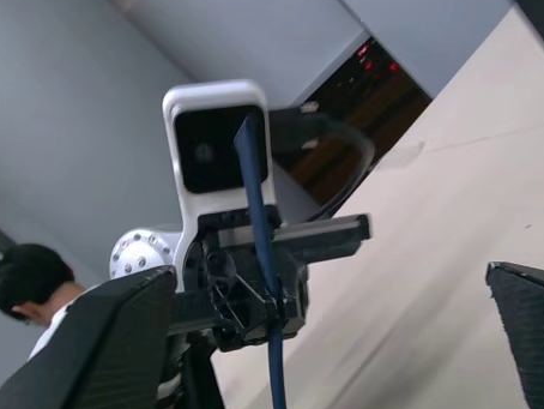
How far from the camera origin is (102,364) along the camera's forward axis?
0.215 feet

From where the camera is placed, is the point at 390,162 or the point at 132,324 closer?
the point at 132,324

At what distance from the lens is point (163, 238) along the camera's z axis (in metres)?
0.301

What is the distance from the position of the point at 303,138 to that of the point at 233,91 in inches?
1.71

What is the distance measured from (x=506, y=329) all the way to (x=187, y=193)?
16.2cm

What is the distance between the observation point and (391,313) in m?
0.357

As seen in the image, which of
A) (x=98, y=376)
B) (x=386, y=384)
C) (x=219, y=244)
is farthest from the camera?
(x=386, y=384)

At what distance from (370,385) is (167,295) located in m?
0.250

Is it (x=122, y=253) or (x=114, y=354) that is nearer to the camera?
(x=114, y=354)

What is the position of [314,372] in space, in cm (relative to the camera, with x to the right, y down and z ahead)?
(3.5, 13.9, 38.1)

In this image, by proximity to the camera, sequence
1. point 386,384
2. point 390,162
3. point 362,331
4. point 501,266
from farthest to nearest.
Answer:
point 390,162, point 362,331, point 386,384, point 501,266

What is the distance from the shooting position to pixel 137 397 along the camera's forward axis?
77 millimetres

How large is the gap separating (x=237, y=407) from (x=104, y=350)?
1.376ft

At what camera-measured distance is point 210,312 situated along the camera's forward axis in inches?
7.89

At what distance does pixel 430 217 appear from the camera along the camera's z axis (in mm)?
434

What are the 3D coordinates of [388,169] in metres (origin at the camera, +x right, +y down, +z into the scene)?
(0.161, -0.048, 0.649)

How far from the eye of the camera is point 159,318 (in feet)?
0.306

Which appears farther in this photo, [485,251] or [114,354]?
[485,251]

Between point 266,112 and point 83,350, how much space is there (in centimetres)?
16.9

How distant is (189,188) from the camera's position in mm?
226

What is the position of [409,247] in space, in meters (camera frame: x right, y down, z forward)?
(0.125, 0.039, 0.422)

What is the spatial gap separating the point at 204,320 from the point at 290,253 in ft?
0.161

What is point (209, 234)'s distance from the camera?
0.218m
